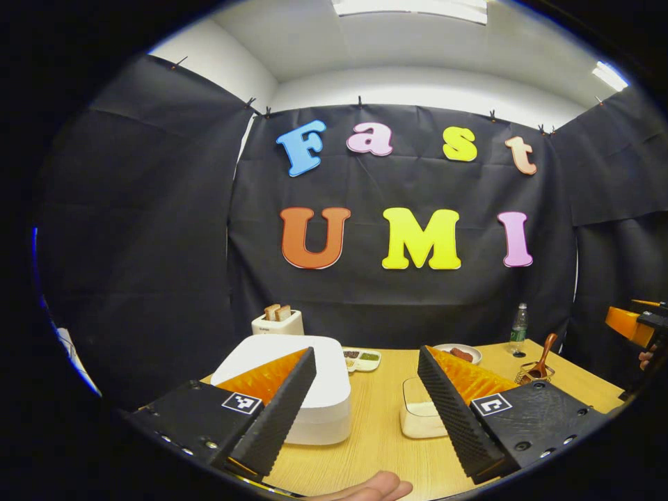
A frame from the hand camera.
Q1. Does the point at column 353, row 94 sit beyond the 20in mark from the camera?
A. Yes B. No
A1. A

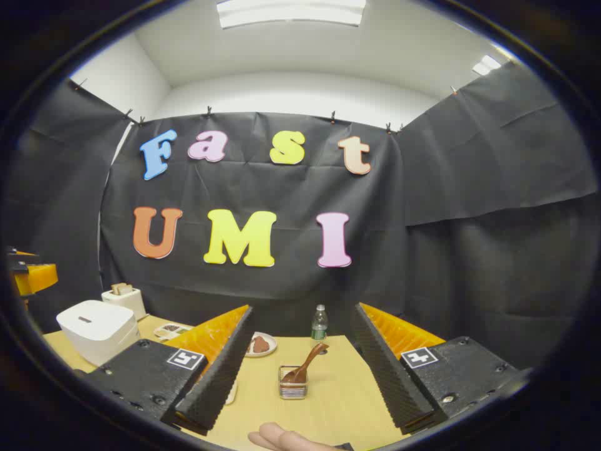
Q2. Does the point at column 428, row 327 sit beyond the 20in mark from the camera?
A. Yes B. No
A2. A

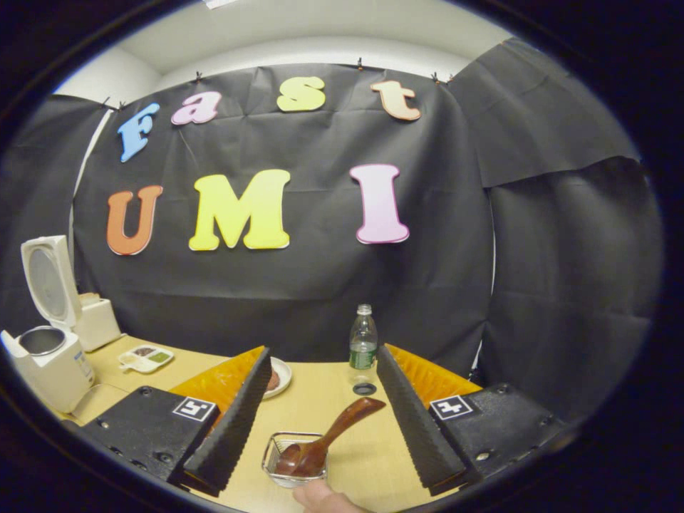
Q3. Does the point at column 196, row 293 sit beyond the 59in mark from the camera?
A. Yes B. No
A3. B

